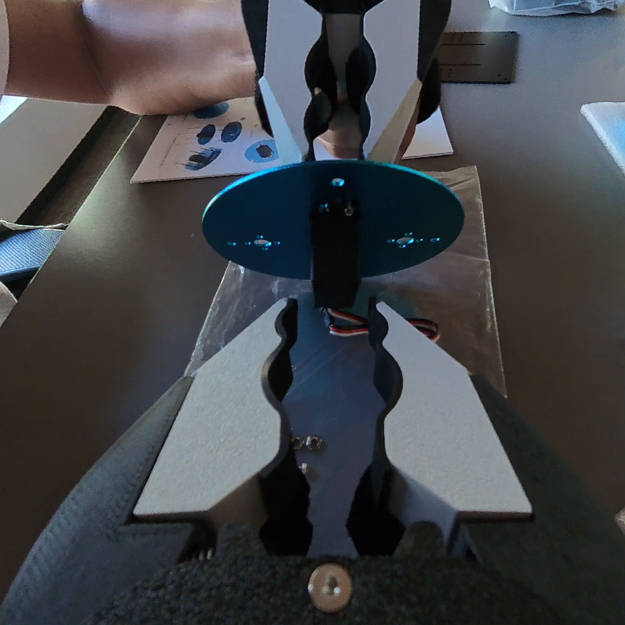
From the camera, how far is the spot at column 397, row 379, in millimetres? 91
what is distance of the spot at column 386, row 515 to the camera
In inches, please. 5.7
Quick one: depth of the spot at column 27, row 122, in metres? 1.878
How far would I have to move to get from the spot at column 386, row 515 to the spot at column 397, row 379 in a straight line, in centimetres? 9.0
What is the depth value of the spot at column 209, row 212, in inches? 6.0
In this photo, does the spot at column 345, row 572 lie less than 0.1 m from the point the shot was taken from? Yes.
